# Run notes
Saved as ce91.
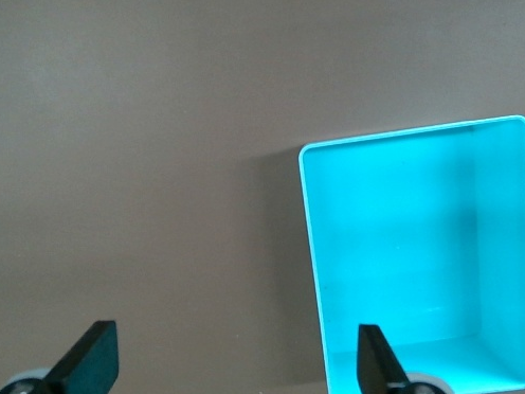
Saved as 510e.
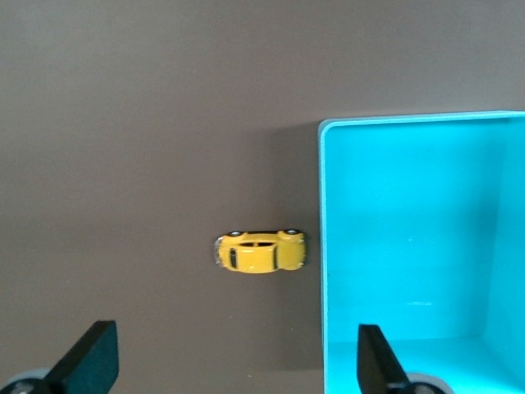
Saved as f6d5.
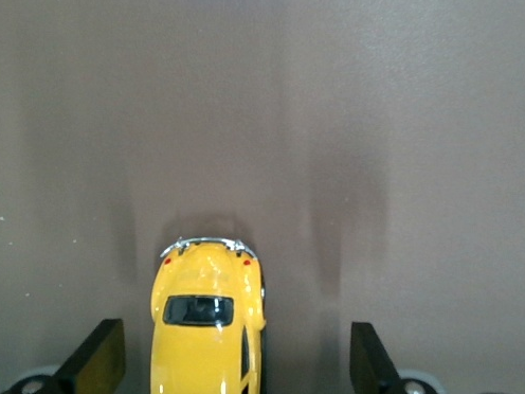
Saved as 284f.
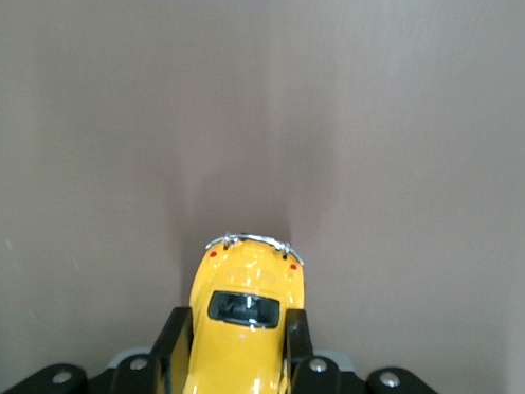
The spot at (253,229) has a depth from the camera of 7.9 inches.
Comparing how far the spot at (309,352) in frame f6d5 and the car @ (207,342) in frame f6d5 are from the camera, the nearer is the car @ (207,342) in frame f6d5.
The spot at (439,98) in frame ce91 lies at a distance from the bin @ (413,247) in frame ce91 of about 7.7 inches.
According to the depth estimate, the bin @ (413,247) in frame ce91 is 21.5 inches from the camera.
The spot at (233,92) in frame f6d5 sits 6.8 inches from the camera.
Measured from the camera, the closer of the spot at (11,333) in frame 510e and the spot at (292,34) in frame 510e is the spot at (292,34) in frame 510e.
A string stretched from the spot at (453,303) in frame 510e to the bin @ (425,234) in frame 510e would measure 4.2 inches.
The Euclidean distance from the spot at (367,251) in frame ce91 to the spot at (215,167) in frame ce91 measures 9.0 inches.
